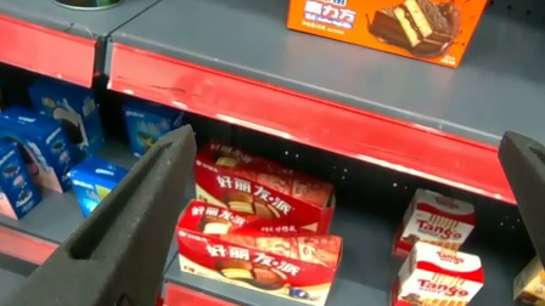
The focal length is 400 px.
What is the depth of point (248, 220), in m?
0.572
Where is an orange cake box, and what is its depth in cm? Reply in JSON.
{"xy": [438, 284], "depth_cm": 57.1}
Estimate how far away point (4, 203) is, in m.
0.607
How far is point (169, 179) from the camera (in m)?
0.101
